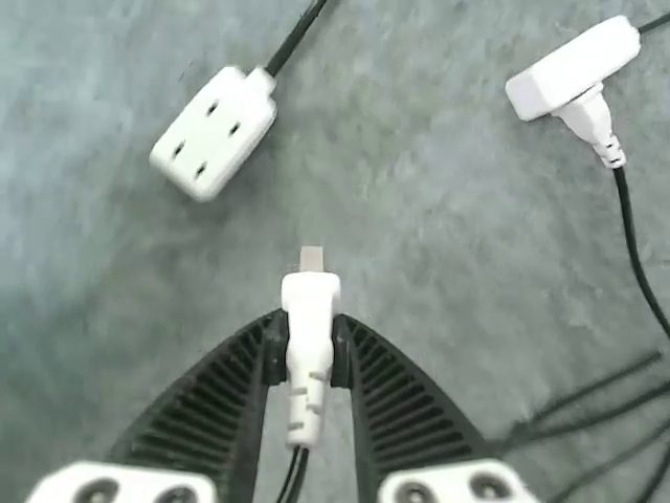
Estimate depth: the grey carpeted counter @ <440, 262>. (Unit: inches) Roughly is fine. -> 9 in.
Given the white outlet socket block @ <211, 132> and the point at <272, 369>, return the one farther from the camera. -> The white outlet socket block @ <211, 132>.
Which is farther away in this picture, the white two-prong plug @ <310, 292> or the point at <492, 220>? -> The point at <492, 220>.
